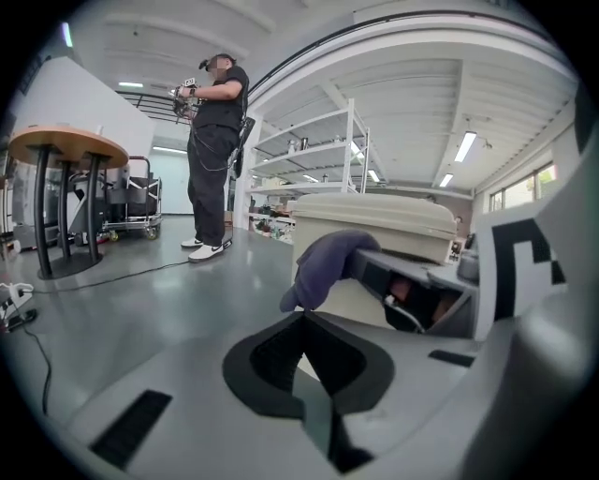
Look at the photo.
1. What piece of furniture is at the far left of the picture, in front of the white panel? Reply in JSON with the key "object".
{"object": "round table"}
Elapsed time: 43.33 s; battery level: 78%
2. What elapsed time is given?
The elapsed time given is 43.33 s.
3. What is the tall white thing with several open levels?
It is a shelving unit.
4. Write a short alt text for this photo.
Fisheye view from a gripper in a workshop, with a person in black standing near a round table and white shelves.
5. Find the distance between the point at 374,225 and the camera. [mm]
161 millimeters
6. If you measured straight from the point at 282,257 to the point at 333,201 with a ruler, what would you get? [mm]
1068 millimeters
